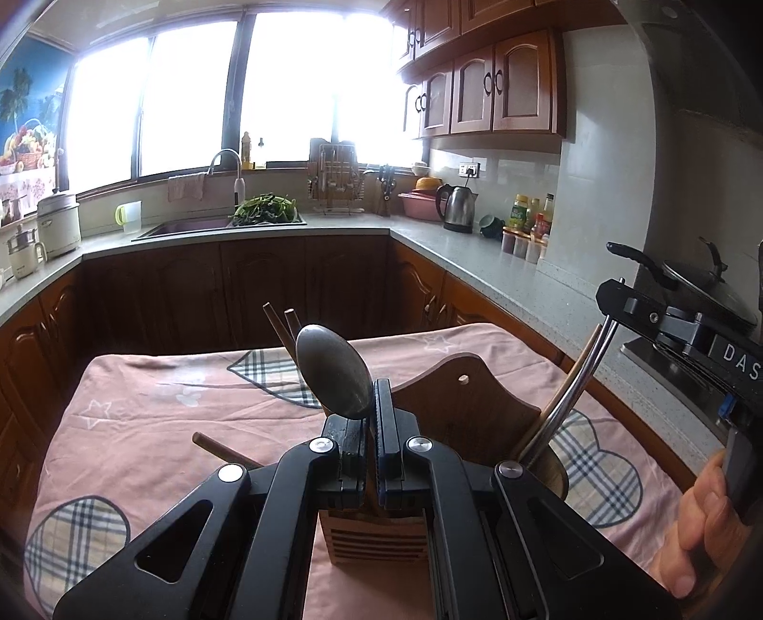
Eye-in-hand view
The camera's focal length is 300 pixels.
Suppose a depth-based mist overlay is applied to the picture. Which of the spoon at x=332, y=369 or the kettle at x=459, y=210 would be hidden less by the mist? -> The spoon
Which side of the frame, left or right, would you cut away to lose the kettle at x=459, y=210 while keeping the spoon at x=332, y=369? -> Right
